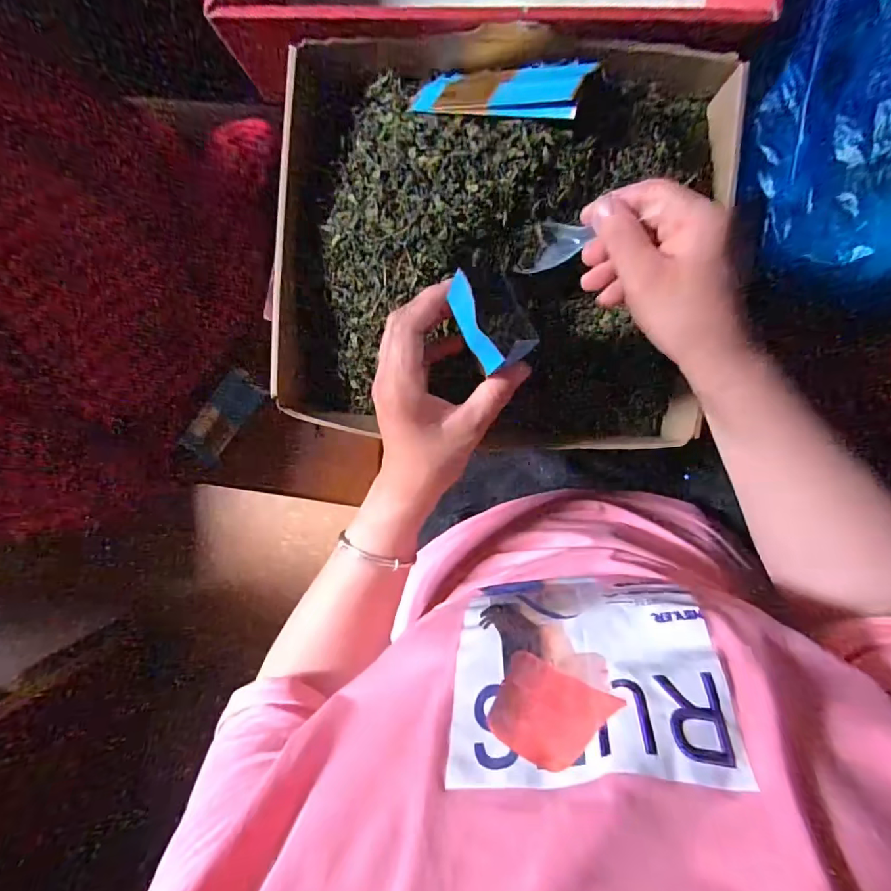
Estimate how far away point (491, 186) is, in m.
0.321
